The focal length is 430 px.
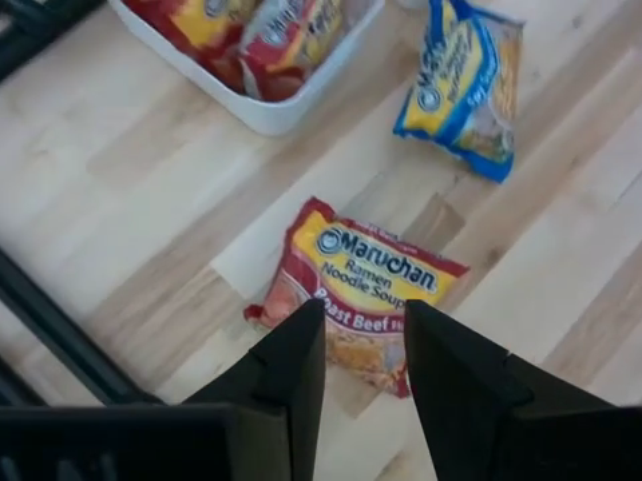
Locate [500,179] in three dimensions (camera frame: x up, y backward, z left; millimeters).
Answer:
(53, -378, -158)

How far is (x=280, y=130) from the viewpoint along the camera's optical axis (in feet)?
1.170

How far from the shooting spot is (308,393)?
2.91 inches

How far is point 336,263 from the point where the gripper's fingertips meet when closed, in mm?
210

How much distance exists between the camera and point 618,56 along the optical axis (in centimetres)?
42.5

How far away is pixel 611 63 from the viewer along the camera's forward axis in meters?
0.423

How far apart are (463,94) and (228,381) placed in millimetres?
344

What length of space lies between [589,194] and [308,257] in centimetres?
27.8

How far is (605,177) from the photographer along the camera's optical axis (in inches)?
15.91

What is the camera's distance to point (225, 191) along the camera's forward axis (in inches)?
14.20

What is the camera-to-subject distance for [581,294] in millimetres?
384

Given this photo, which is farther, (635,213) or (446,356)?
(635,213)

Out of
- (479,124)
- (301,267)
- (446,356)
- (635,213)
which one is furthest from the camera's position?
(635,213)

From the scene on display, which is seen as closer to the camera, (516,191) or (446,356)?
(446,356)

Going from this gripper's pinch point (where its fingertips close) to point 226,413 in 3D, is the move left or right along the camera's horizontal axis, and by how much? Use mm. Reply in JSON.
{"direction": "left", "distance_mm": 19}

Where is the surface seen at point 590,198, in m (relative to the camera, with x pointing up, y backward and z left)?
(0.039, -0.399, -0.252)

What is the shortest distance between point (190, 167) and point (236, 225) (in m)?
0.061

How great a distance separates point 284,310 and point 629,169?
1.167 feet

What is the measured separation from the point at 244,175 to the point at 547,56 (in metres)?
0.315

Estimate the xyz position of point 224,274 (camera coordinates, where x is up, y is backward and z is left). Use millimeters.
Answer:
(-28, -351, 78)

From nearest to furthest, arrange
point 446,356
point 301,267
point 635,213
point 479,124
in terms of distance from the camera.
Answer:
1. point 446,356
2. point 301,267
3. point 479,124
4. point 635,213

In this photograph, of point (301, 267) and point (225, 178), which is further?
point (225, 178)

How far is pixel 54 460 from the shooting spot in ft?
0.118

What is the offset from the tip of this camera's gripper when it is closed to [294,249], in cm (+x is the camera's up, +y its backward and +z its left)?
(1.4, -21.4, 3.1)

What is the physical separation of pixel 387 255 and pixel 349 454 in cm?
16.3

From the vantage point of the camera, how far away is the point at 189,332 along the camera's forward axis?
34.1cm

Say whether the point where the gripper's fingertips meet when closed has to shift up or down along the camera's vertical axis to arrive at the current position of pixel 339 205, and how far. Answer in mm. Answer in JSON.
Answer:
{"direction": "up", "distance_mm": 50}
